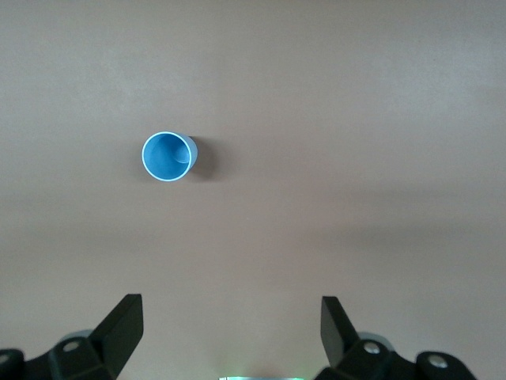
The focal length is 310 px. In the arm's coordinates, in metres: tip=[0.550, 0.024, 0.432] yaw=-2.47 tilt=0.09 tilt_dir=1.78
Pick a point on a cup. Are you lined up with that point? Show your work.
Cup: pixel (168, 155)
Going straight down, the gripper lands at: (255, 178)
Error right in the picture ≈ -0.163 m
Error up in the picture ≈ 0.048 m
Picture right, in the arm's axes = (cos(yaw), sin(yaw)) = (cos(-2.47), sin(-2.47)) = (-0.783, -0.622)
Picture up, in the arm's axes = (-sin(yaw), cos(yaw)) = (0.622, -0.783)
Move = error right × picture right + error up × picture up = -0.163 × (-0.783, -0.622) + 0.048 × (0.622, -0.783) = (0.157, 0.064) m
New position = tip + move = (0.550, 0.024) + (0.157, 0.064) = (0.707, 0.088) m
Distance to move = √(0.157² + 0.064²) = 0.170 m
Lined up (within 0.02 m)? 0.170 ≥ 0.02, so no
